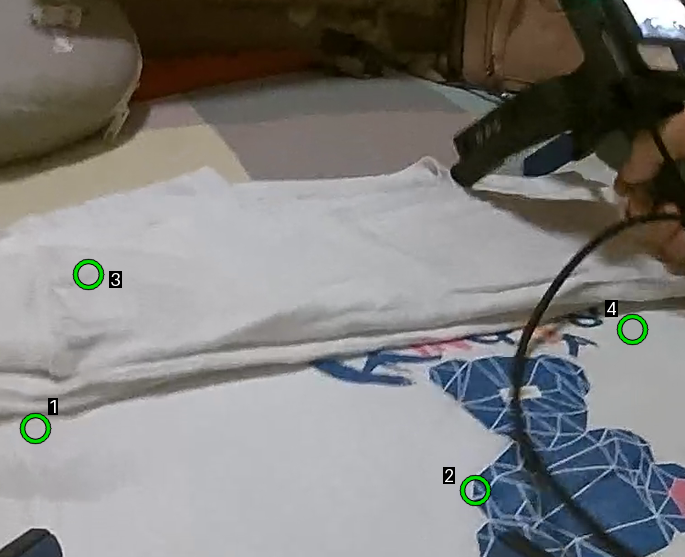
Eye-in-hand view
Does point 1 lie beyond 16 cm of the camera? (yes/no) yes
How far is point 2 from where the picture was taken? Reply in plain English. The camera is separated from point 2 by 20.9 cm.
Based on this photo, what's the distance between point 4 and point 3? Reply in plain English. The direct distance between point 4 and point 3 works out to 25.1 cm.
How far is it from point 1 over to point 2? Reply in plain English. Between point 1 and point 2, the distance is 14.8 cm.
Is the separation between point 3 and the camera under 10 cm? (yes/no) no
